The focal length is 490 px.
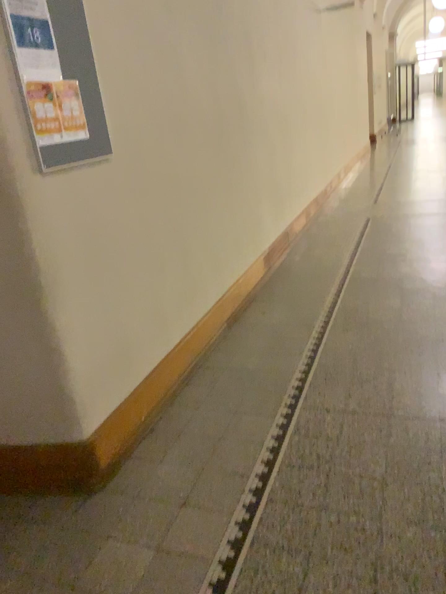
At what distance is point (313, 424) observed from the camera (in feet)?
7.35

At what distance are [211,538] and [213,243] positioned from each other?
191cm

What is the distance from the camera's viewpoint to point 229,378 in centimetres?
274

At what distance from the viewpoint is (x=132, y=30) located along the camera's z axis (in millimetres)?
2211

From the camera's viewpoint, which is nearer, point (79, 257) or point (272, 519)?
point (272, 519)

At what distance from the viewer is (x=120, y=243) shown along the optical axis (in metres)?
2.16

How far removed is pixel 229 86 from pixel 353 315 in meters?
1.80

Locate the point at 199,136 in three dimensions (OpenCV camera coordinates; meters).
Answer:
(-0.13, -0.93, 2.97)

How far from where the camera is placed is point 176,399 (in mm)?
2588

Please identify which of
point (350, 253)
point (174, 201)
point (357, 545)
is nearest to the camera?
point (357, 545)

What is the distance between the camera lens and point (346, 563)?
1.54 meters

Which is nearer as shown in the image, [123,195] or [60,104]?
[60,104]

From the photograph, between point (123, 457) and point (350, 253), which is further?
point (350, 253)

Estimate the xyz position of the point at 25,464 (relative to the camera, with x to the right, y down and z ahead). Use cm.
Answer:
(-79, 70, 197)

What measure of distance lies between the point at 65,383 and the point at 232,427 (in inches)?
32.8

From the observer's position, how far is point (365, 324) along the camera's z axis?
10.4 ft

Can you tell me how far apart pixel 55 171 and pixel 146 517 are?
1307 mm

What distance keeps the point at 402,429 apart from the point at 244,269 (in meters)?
1.89

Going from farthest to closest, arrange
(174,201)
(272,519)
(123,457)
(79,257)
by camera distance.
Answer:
(174,201) → (123,457) → (79,257) → (272,519)

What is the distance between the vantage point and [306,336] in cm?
311

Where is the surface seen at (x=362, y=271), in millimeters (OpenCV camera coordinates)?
(1181, -160, 4137)

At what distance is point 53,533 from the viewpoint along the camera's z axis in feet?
5.94

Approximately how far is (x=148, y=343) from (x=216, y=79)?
1.83m
